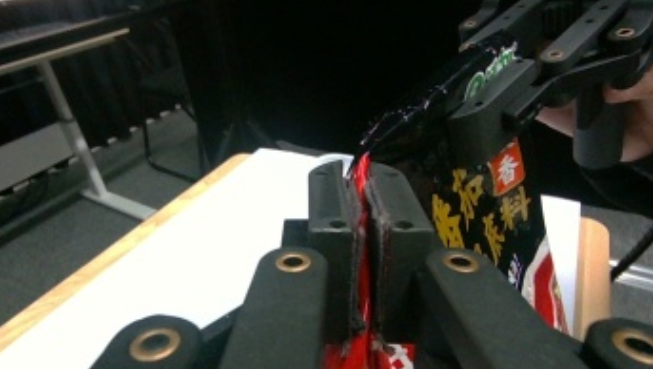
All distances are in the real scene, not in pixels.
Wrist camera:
Query: What is the Euclidean distance between the spot at pixel (2, 278) and the spot at pixel (366, 310)?
Result: 1.86 m.
Query: Where in the image do you see a packet, and how far from the camera (in meters)?
Result: (492, 221), 0.18 m
